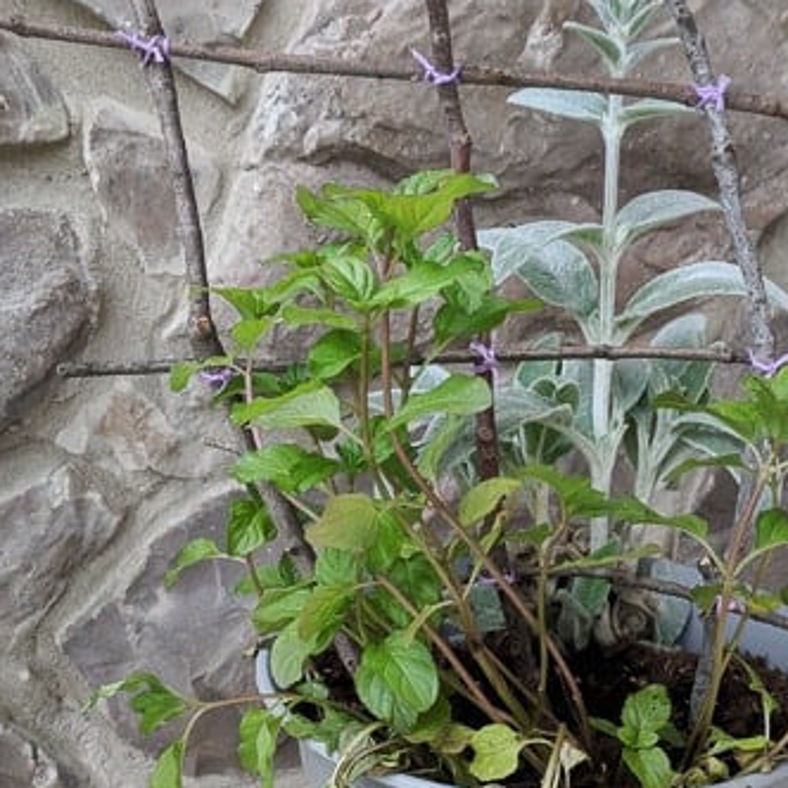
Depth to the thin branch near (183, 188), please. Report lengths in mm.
The camera is 832 millimeters from the thin branch near (183, 188).

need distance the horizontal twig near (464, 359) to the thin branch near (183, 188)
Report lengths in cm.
Roughly 14.5 centimeters in a straight line.

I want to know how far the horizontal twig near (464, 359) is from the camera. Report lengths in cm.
It's 86.0 centimeters away.

